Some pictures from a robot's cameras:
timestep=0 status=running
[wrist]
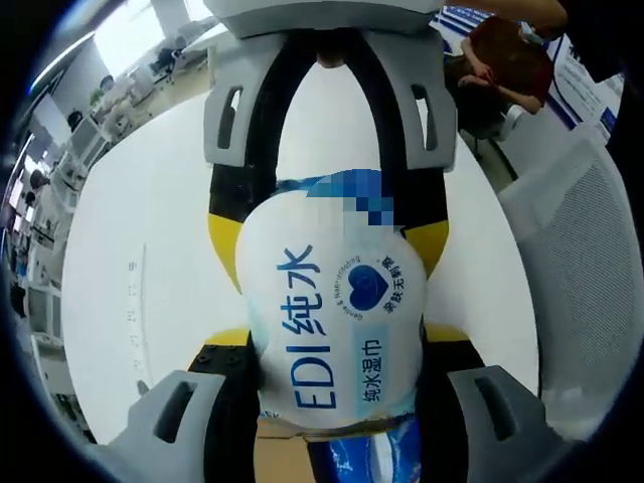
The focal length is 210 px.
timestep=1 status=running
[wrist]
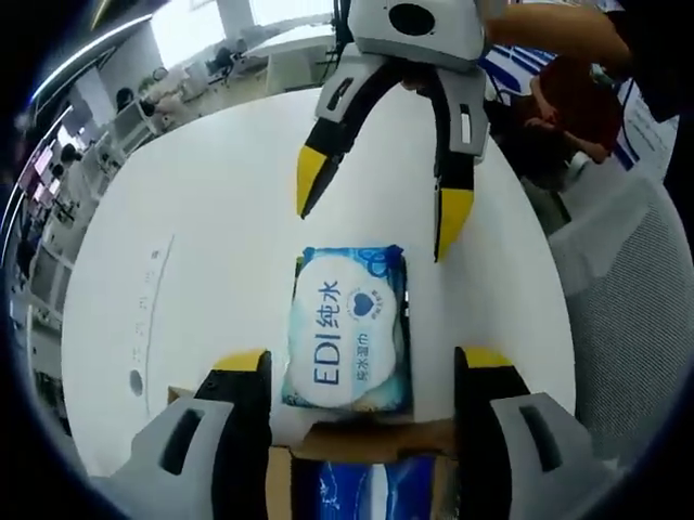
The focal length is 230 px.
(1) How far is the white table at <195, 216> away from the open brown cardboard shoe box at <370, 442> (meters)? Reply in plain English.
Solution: 0.369 m
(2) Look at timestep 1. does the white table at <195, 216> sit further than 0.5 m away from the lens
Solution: No
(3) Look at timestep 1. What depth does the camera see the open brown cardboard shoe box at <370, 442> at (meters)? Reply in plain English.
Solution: Roughly 0.117 m from the viewpoint.
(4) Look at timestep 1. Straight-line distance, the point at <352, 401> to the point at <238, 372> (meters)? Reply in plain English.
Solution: They're about 0.089 m apart.
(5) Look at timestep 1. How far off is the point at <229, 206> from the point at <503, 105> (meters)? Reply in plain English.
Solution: Best guess: 1.159 m.
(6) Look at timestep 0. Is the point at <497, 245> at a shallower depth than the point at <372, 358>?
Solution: No
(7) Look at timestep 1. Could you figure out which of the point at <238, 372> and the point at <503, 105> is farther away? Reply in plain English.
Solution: The point at <503, 105>, it's more distant.
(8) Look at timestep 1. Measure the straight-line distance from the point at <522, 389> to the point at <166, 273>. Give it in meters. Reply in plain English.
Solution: About 0.395 m.
